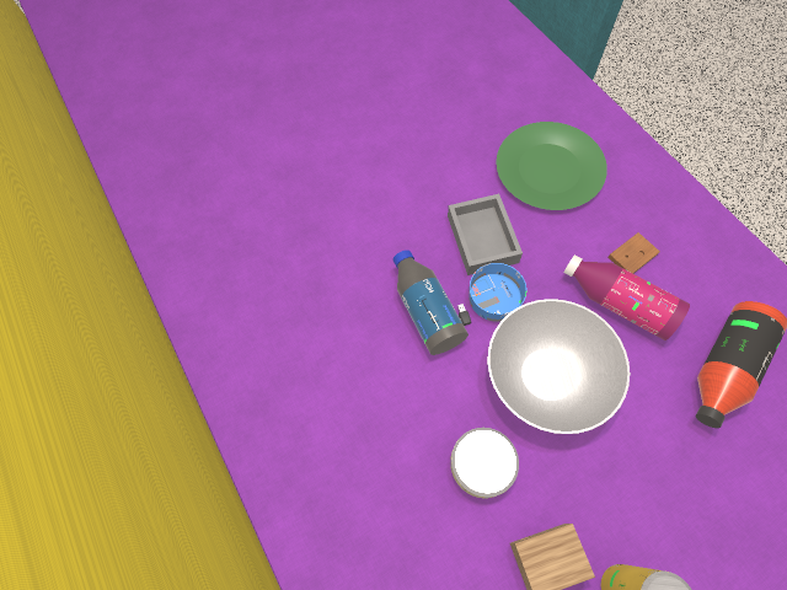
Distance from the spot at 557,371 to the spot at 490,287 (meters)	0.158
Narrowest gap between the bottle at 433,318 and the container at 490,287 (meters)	0.031
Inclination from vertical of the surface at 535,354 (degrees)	87
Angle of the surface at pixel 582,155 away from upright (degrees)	71
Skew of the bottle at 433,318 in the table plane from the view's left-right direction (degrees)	65
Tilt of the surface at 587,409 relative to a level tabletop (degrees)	48
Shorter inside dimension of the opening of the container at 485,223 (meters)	0.068
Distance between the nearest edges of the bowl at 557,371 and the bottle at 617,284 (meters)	0.041
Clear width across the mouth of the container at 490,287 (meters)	0.080
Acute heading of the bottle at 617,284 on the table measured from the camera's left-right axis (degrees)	35
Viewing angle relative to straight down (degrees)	24
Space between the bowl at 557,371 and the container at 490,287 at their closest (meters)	0.014
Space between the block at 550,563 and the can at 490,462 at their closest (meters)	0.056
